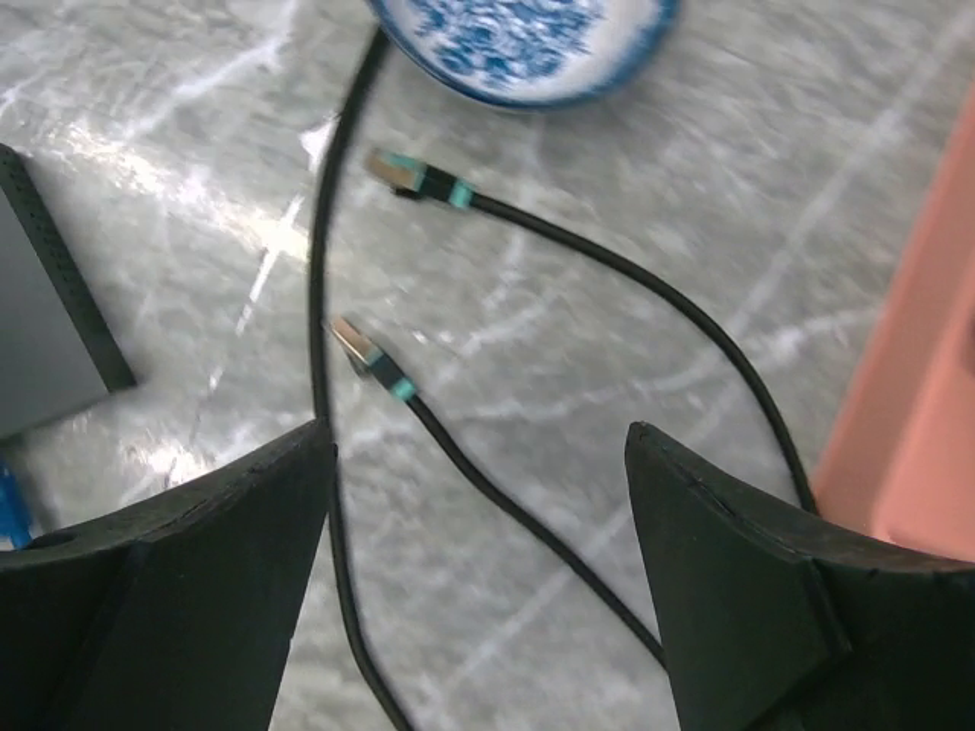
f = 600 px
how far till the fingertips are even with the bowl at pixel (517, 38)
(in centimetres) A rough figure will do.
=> 18 centimetres
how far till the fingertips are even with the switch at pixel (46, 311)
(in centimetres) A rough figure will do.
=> 6 centimetres
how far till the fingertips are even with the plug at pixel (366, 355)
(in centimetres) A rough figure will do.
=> 8 centimetres
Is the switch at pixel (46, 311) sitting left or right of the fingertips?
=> Left
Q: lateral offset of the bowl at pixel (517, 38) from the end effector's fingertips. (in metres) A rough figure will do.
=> 0.01 metres right
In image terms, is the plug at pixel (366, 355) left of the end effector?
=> Yep
